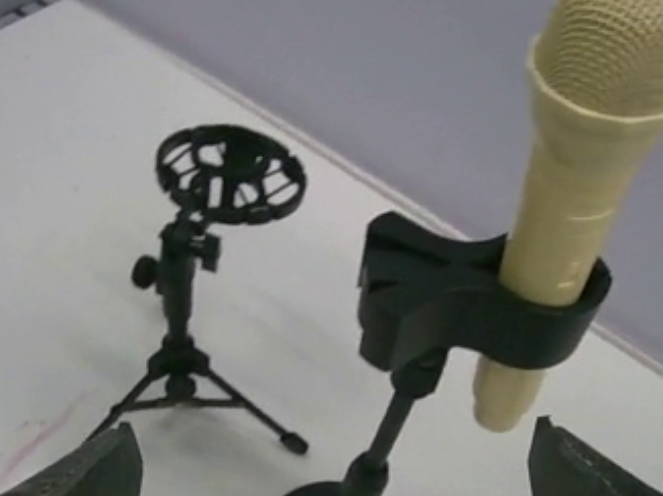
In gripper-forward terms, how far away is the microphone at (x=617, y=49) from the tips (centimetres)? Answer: around 11.0 cm
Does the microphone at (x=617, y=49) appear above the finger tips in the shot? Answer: yes
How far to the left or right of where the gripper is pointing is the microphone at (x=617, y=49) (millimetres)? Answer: right 72 mm
